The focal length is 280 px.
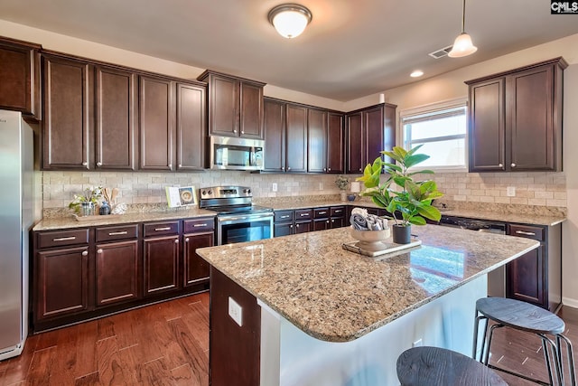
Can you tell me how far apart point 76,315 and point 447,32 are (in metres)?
4.44

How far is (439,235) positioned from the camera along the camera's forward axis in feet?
6.72

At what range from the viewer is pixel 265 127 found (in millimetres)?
4164

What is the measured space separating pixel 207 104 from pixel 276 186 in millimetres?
1718

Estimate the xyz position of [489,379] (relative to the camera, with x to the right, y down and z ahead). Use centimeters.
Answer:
(74, 68, 104)

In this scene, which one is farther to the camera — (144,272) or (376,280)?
(144,272)

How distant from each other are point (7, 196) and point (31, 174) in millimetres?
471

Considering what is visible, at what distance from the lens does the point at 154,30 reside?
9.21ft

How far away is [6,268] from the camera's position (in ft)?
6.80

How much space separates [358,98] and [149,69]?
3.45 m

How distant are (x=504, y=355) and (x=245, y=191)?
330 centimetres

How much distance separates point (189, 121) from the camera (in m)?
3.42

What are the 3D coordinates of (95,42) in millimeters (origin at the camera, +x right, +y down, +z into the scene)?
(-2110, -1642, 3086)

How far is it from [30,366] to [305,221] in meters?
3.21

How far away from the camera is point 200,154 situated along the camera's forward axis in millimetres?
3510

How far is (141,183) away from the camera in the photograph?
134 inches

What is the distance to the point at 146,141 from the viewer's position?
3.15 meters

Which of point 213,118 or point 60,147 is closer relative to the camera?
point 60,147

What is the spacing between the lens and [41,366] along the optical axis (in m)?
2.00

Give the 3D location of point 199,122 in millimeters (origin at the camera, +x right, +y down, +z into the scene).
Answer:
(-1107, -868, 3490)

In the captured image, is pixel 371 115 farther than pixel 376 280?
Yes

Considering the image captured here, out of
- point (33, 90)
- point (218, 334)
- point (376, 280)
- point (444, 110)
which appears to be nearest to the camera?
point (376, 280)

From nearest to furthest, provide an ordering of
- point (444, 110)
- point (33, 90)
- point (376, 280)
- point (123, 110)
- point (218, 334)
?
point (376, 280) < point (218, 334) < point (33, 90) < point (123, 110) < point (444, 110)
